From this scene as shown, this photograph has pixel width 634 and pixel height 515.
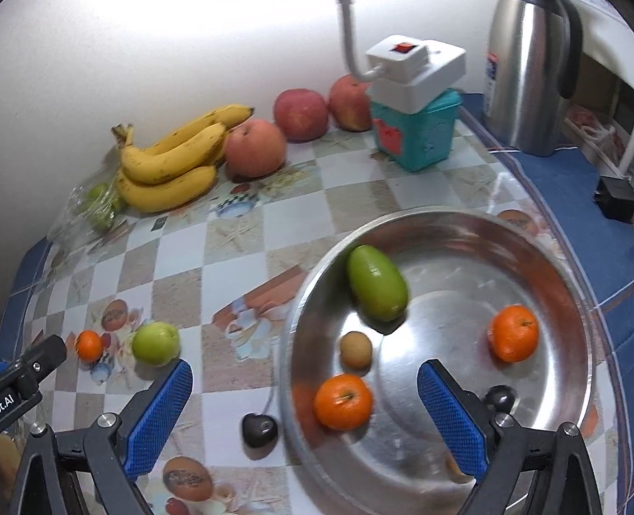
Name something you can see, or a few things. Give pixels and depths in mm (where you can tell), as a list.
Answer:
- small tan fruit (355,351): 173 mm
- long green fruit (377,289): 182 mm
- metal bowl (576,334)

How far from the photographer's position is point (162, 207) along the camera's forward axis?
0.32 meters

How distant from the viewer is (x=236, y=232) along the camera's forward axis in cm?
27.8

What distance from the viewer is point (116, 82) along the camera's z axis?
0.29 metres

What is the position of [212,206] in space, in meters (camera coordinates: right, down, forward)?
(-0.123, -0.063, 0.311)

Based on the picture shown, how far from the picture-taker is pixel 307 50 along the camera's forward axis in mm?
325

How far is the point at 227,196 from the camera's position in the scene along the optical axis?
0.32 m

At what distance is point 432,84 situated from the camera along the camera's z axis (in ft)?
0.64

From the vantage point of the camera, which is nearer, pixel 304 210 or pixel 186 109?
pixel 304 210

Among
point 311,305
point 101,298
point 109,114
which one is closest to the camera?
point 311,305

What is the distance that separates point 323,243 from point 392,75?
160mm

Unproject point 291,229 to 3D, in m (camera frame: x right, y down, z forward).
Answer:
(-0.024, -0.027, 0.266)

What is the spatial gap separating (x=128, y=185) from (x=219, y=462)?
365 mm

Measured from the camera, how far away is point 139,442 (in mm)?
53

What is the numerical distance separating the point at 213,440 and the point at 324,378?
0.340 feet

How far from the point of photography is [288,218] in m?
0.28

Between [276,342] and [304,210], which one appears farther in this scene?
[304,210]

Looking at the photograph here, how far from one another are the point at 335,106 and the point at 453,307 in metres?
0.28
